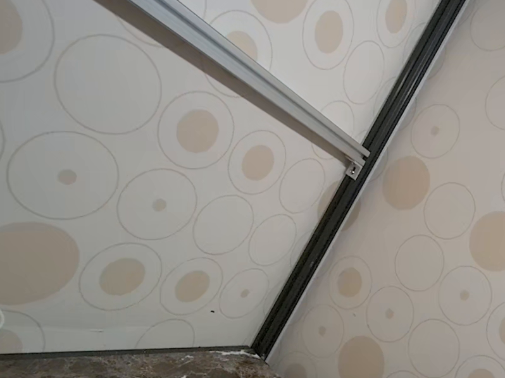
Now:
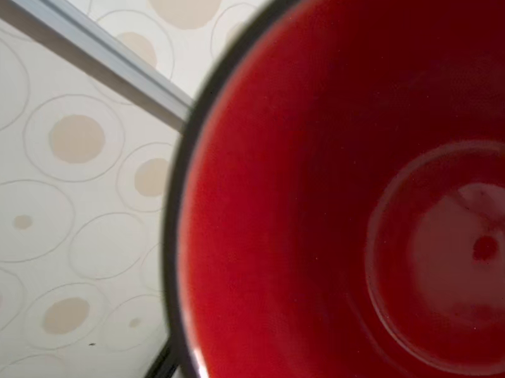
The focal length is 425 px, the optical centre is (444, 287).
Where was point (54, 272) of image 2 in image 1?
[183, 248]
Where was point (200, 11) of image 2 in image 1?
[292, 4]
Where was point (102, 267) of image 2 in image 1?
[219, 244]
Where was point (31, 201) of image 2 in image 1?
[164, 186]
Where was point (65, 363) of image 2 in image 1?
[192, 326]
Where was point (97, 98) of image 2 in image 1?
[212, 93]
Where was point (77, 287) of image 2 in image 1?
[200, 261]
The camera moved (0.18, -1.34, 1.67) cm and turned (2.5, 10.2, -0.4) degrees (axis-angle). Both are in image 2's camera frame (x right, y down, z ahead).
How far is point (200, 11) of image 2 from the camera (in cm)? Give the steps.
Same point in image 1: (292, 4)
Lens distortion: small, but non-square pixels can throw off triangulation
Estimated depth ~ 54.4 cm
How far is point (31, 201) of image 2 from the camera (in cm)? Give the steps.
Same point in image 1: (164, 186)
Lens distortion: small, but non-square pixels can throw off triangulation
Estimated depth ~ 49.8 cm
